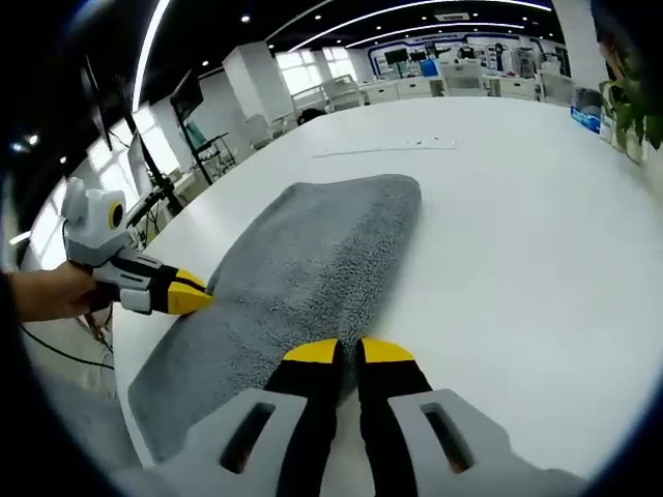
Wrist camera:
I'd like the distance from the camera to the surface at 431,120.
[A] 0.11 meters [B] 0.42 meters [C] 0.21 meters [D] 0.83 meters
B
How far away does the surface at 297,96 sit from the point where this was shot?
[A] 5.67 meters [B] 2.62 meters [C] 3.85 meters [D] 8.35 meters
B
What distance separates the surface at 402,281 from the surface at 269,142?
[A] 3.41 meters [B] 5.41 meters
A
Measured from the camera, is the surface at 329,138 farther than the surface at 254,108?
[A] Yes [B] No
B
What's the camera depth reading for the surface at 244,75?
[A] 1.76 meters [B] 1.03 meters [C] 3.01 meters
C
What's the range from the camera to the surface at 402,281?
[A] 0.26 meters [B] 0.15 meters
B
